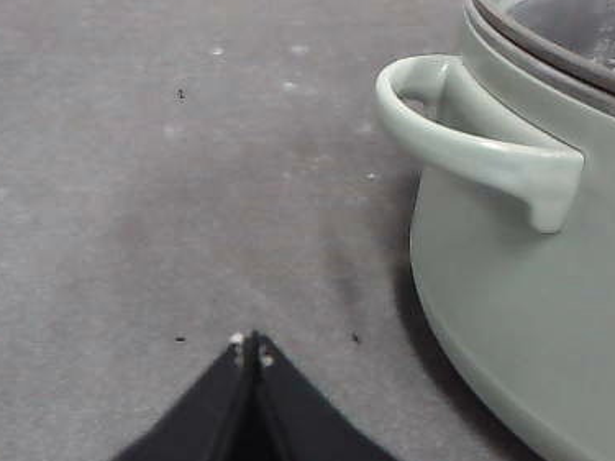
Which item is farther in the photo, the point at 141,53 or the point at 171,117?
the point at 141,53

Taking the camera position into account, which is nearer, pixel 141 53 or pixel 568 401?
pixel 568 401

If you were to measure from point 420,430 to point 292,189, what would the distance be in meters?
0.170

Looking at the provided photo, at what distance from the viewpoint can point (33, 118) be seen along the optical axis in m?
0.461

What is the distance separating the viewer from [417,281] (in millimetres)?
296

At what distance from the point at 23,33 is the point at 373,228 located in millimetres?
371

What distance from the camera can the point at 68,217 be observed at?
37.1cm

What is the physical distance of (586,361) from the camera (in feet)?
0.703

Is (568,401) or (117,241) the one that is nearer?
(568,401)

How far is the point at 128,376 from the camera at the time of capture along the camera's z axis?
28.4 cm

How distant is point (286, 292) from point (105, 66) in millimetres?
292

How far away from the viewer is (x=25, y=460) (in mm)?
250

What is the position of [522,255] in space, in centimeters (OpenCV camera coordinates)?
(6.1, 0.7, 22.0)

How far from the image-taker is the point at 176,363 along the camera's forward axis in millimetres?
292

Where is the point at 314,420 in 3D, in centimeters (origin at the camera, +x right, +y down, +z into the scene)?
(0.1, 2.5, 9.9)

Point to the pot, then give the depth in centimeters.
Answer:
(601, 310), 20.5 centimeters

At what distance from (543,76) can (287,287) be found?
0.536ft

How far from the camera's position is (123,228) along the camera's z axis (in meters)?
0.365
